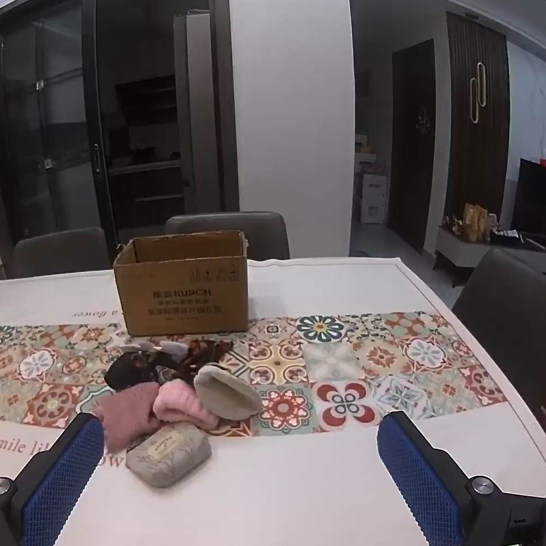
How wide should I open the fingers to get around the cardboard box seen at (180,284)? Reply in plain English.
It's about 22.6 centimeters across.
distance the grey patterned pouch seen at (177,448) and the cardboard box seen at (180,284)
Reply in plain English.
Around 28.2 centimeters, point to point.
I'd like the distance from the camera to the cardboard box seen at (180,284). Reply in plain English.
Approximately 55.5 centimeters.
